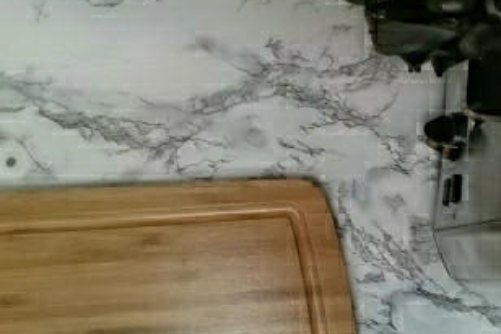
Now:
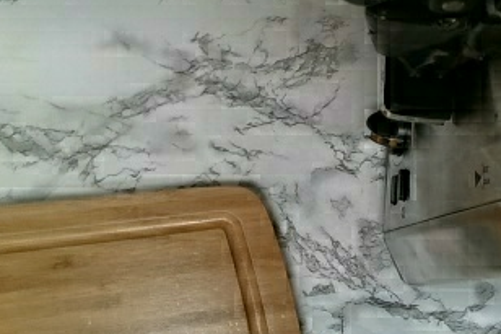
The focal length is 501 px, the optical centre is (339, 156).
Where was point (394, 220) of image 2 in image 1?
[445, 220]
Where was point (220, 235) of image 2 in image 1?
[285, 223]
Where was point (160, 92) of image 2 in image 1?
[236, 92]
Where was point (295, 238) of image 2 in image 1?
[351, 230]
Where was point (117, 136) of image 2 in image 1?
[198, 130]
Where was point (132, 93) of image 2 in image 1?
[212, 92]
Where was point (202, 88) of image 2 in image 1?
[273, 90]
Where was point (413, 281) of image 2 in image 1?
[460, 276]
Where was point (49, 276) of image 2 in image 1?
[139, 250]
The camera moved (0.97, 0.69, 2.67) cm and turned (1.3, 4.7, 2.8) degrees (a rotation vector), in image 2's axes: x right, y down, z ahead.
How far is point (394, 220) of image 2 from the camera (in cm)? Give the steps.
In image 1: (445, 220)
Lens distortion: small
Corrected for the turn = (445, 220) rotated by (-1.3, -4.7, -2.8) degrees = (406, 226)
Parallax in x = 406 - 394 = 12 px
Pixels from centre = 406 - 339 = 67 px
Depth = (focal length * move right - pixels from centre * move ahead) / parallax = (501 * 0.97 - 67 * 2.67) / 12 = (485.97 - 178.89) / 12 = 307.08 / 12 = 25.6 cm
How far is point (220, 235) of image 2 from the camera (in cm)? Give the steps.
In image 1: (285, 223)
Lens distortion: small
Corrected for the turn = (285, 223) rotated by (-1.3, -4.7, -2.8) degrees = (246, 239)
Parallax in x = 246 - 220 = 26 px
Pixels from centre = 246 - 339 = -93 px
Depth = (focal length * move right - pixels from centre * move ahead) / parallax = (501 * 0.97 - (-93) * 2.67) / 26 = (485.97 - (-248.31)) / 26 = 734.28 / 26 = 28.2 cm
